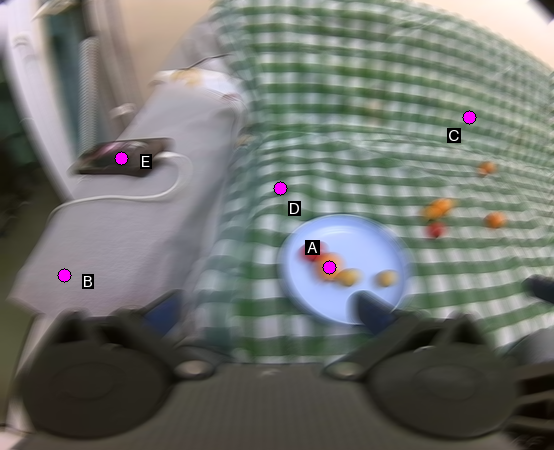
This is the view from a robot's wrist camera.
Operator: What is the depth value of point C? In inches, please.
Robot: 22.2
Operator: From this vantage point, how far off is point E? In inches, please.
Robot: 12.0
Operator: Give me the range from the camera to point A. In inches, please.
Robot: 13.8
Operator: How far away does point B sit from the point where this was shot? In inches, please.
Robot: 7.8
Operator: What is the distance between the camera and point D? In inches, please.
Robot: 19.3
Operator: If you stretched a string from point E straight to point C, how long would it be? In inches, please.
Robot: 35.7
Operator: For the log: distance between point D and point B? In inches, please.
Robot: 15.5
